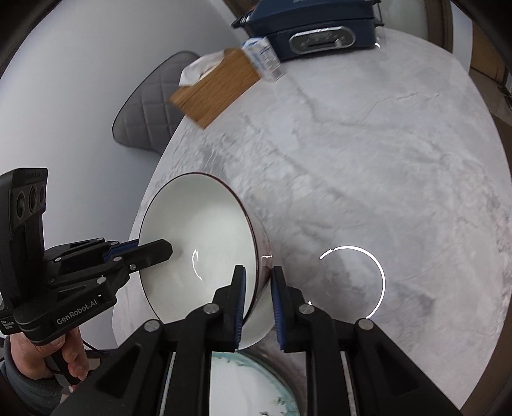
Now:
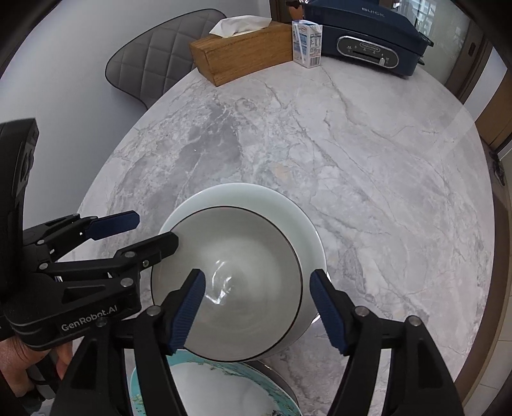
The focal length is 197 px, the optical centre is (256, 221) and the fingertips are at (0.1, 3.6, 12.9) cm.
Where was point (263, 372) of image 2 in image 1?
[263, 360]
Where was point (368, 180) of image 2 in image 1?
[339, 176]
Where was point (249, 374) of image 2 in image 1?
[250, 363]
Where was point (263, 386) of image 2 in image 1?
[262, 373]
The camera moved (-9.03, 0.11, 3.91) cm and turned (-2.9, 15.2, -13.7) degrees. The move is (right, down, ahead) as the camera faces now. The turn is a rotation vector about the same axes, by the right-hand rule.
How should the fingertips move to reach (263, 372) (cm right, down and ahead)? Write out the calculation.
Same point in image 1: (263, 360)
Lens distortion: too large to triangulate
Depth ~ 15.9 cm
Right of the camera ~ 0.7 cm
Down from the camera ~ 15.5 cm
Offset = (right, down, depth) - fingertips = (0.7, 15.5, 15.9) - (0.1, 3.6, 12.9) = (0.6, 11.9, 3.0) cm
Between the fingers? no
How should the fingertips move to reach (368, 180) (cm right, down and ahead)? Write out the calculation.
Same point in image 1: (339, 176)
Lens distortion: too large to triangulate
Depth ~ 23.0 cm
Right of the camera ~ 15.0 cm
Down from the camera ~ -5.6 cm
Offset = (right, down, depth) - fingertips = (15.0, -5.6, 23.0) - (0.1, 3.6, 12.9) = (14.9, -9.2, 10.1) cm
Between the fingers? no
